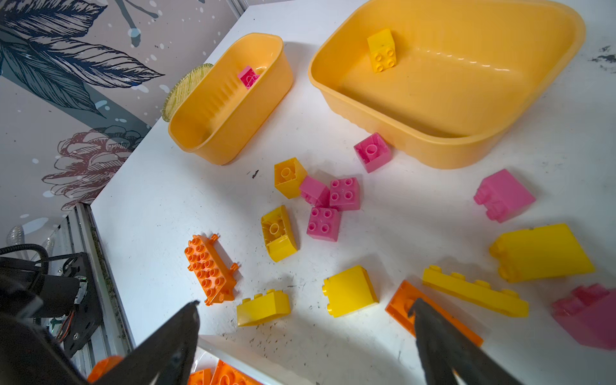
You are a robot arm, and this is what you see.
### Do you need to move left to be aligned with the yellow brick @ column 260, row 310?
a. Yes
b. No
a

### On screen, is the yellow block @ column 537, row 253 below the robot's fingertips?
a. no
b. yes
a

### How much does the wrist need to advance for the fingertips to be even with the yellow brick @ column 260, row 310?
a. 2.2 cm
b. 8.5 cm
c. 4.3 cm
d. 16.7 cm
b

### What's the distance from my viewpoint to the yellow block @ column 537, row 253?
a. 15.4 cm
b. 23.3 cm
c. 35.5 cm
a

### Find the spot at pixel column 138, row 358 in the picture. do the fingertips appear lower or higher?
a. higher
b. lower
a

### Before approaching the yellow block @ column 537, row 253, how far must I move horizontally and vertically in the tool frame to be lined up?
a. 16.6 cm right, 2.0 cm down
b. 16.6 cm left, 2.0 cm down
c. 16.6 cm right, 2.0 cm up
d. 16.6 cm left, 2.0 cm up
a

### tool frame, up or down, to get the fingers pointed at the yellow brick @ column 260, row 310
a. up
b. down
b

